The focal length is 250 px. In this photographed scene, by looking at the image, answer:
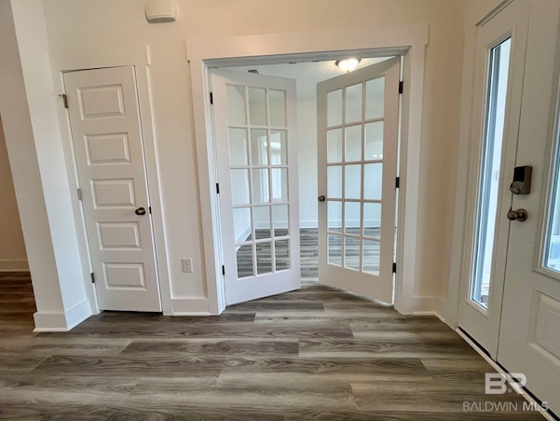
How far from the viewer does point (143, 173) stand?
2088mm

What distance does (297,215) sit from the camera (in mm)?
2510

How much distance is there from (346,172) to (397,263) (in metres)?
0.92

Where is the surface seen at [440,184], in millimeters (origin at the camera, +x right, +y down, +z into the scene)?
(1261, -204, 1955)

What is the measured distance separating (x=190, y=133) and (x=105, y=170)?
2.64 feet

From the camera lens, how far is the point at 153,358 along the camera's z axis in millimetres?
1693

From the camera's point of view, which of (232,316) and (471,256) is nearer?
(471,256)

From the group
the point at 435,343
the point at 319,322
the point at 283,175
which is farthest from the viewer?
the point at 283,175

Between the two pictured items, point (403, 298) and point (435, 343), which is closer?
point (435, 343)

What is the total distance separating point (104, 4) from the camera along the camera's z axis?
192 centimetres

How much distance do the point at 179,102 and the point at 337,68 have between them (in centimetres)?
258

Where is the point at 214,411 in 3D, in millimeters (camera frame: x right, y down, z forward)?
(-336, 1037, 1292)

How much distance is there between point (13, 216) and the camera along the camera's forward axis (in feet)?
10.7

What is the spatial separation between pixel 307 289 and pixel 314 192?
3180 millimetres

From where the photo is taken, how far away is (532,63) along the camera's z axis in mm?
1228

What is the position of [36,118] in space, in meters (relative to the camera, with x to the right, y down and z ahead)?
(-1.83, -0.69, 1.90)

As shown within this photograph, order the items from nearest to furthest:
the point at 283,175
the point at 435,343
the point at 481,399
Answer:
the point at 481,399 → the point at 435,343 → the point at 283,175

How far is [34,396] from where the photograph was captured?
144 centimetres

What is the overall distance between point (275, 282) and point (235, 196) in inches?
37.3

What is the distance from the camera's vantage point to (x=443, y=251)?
2020mm

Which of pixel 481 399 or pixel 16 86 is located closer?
pixel 481 399

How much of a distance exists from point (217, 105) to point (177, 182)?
2.38ft

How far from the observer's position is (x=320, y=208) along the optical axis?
2588 mm
